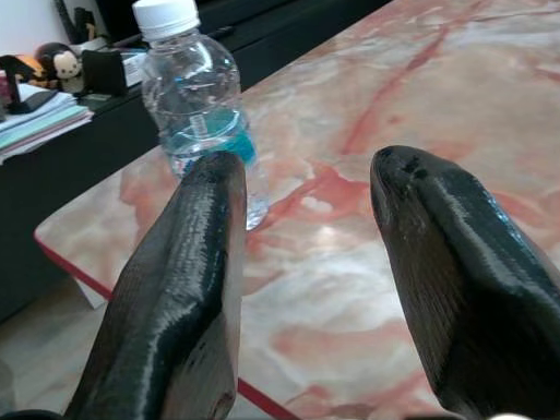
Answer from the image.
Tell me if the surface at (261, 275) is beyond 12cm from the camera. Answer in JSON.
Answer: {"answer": true}
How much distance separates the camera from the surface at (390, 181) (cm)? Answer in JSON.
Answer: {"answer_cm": 8.3}
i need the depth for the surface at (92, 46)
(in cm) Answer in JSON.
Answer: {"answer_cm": 127.5}
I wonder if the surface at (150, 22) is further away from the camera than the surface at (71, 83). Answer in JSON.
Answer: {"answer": false}
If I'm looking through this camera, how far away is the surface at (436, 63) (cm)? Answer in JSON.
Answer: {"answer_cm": 43.7}
